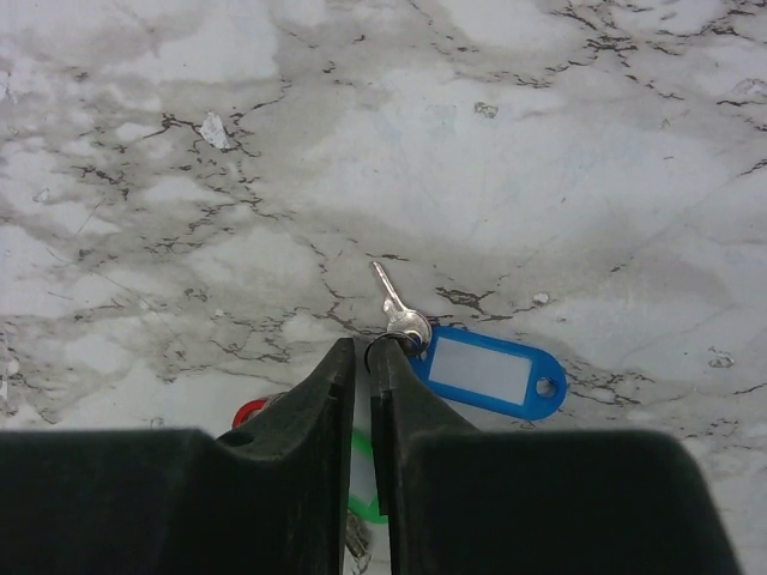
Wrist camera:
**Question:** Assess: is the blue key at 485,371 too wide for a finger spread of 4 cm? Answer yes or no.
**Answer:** no

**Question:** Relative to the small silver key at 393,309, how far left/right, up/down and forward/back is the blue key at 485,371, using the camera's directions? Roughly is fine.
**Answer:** 3 cm right, 2 cm down, 0 cm back

